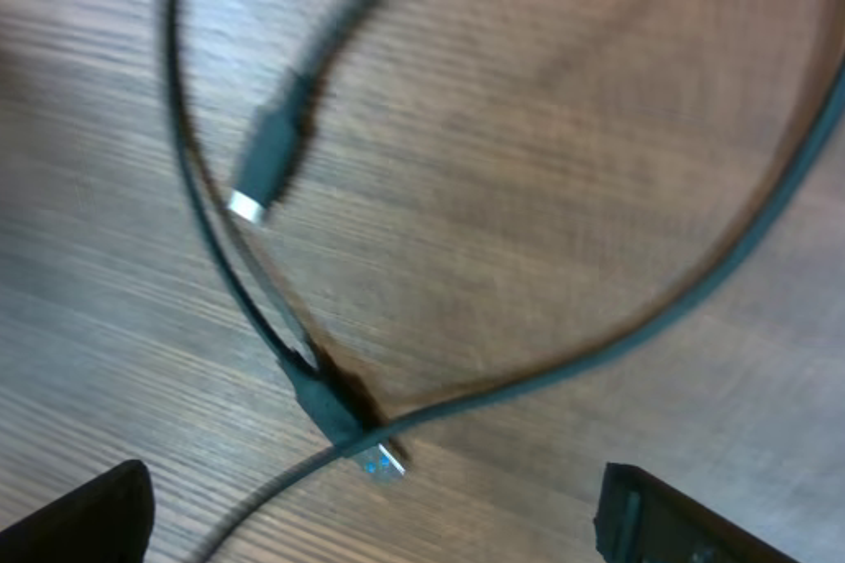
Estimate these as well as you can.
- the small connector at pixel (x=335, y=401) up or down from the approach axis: Down.
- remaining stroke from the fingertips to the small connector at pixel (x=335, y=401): 5.6cm.
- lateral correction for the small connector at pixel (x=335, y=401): Left.
